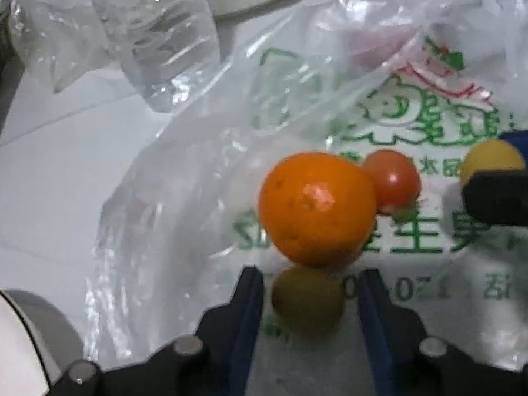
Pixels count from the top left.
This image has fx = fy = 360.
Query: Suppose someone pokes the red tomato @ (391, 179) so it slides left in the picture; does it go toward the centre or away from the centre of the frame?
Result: Toward the centre.
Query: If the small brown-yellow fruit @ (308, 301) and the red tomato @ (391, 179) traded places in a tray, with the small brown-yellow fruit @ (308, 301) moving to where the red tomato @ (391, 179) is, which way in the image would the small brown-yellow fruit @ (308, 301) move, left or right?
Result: Right.
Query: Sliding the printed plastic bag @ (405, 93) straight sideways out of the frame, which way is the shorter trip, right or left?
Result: Right.
